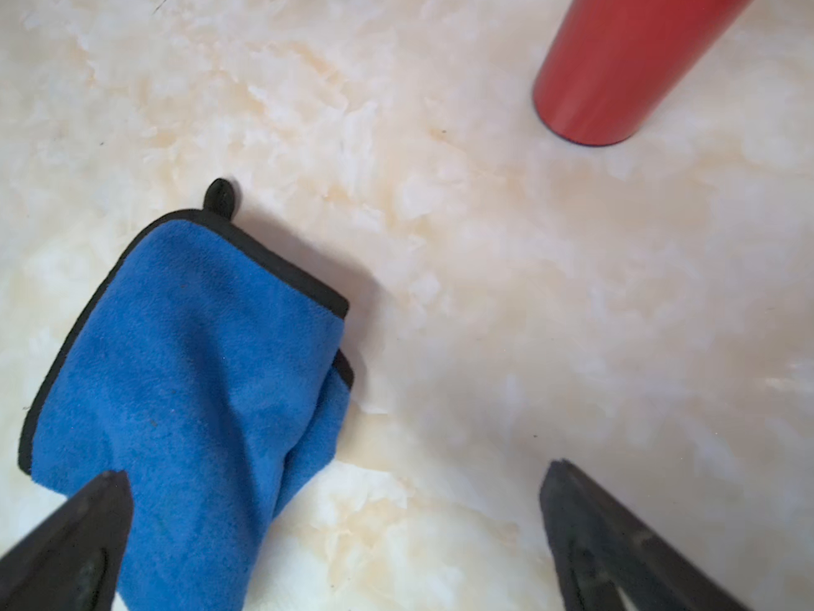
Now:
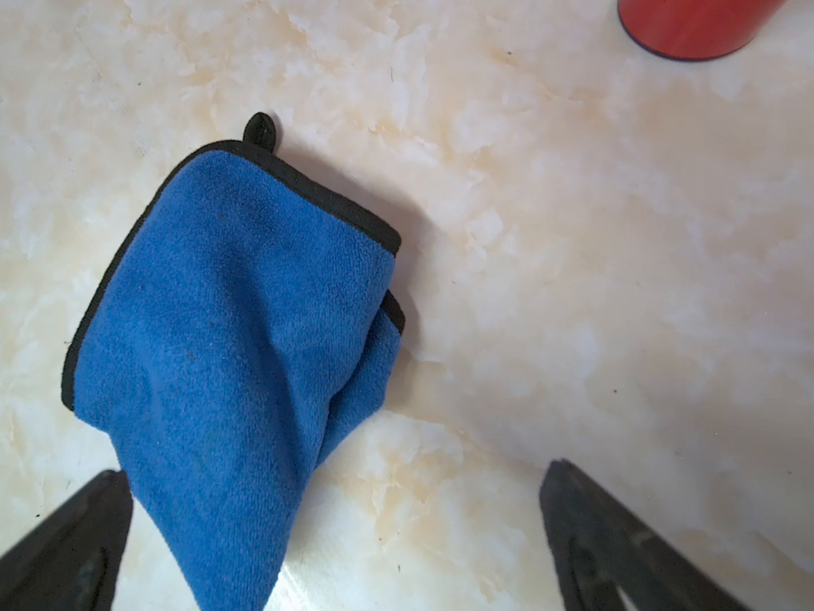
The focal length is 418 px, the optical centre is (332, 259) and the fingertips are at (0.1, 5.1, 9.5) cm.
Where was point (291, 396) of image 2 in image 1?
[248, 455]
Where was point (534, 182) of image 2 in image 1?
[465, 248]
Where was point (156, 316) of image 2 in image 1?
[119, 384]
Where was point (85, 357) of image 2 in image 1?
[45, 423]
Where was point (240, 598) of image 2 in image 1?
out of view
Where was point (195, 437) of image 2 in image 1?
[156, 501]
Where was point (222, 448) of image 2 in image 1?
[182, 510]
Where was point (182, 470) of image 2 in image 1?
[143, 533]
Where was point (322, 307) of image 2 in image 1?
[277, 371]
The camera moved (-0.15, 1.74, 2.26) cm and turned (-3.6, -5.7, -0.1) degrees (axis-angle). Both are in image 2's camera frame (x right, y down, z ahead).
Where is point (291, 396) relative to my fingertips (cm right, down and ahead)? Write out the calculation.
Same point in image 1: (248, 455)
Lens distortion: small, but non-square pixels can throw off triangulation
Depth: about 17.8 cm
Right of the camera: about -1.8 cm
Down from the camera: about 5.5 cm
From the fingertips = (right, down, depth) - fingertips = (-1.8, 5.5, 17.8) - (0.1, 5.1, 9.5) = (-1.9, 0.4, 8.3) cm
Would the fingertips close on that exact spot? no
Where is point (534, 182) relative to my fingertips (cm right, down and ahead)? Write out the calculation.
Same point in image 1: (465, 248)
Lens distortion: small, but non-square pixels can throw off triangulation
Depth: about 23.9 cm
Right of the camera: about 11.6 cm
Down from the camera: about -4.1 cm
From the fingertips = (right, down, depth) - fingertips = (11.6, -4.1, 23.9) - (0.1, 5.1, 9.5) = (11.5, -9.2, 14.4) cm
Would the fingertips close on that exact spot? no
